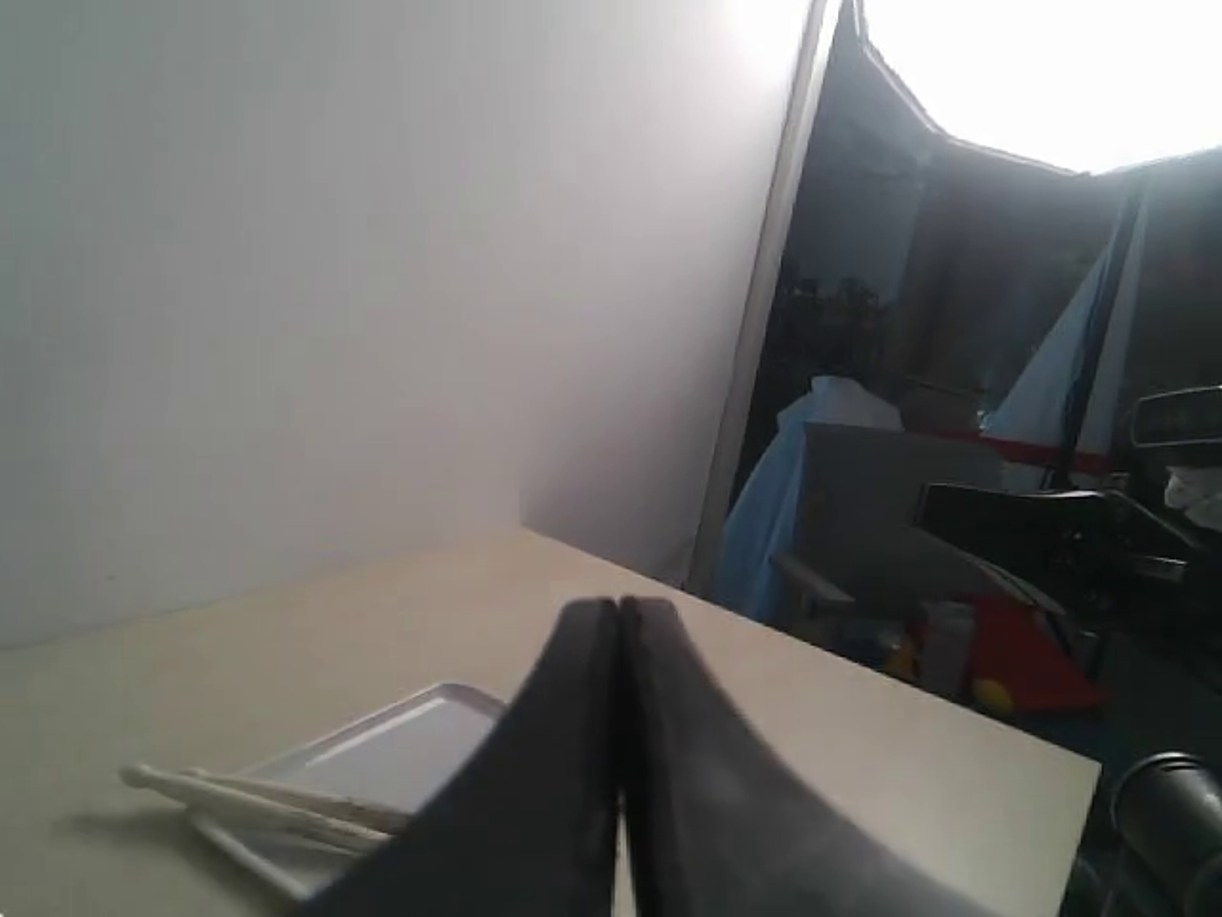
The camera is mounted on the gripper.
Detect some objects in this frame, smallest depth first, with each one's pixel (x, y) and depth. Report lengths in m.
white wooden stick: [228, 803], 0.562 m
white wooden stick: [371, 814], 0.575 m
gray tray: [401, 753], 0.674 m
light blue cloth: [760, 524], 1.943 m

